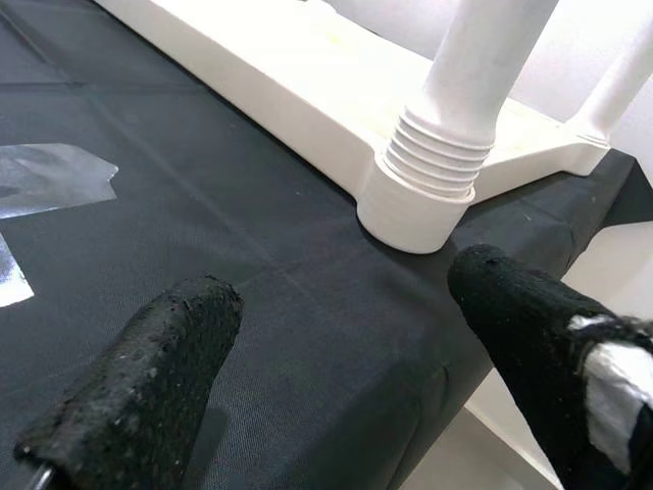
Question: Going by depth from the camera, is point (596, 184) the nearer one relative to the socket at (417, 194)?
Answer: No

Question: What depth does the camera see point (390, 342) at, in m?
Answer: Depth: 0.166 m.

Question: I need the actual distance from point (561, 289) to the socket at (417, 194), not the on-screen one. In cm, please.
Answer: Just about 12.5 cm.

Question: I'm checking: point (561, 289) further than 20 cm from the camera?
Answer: No

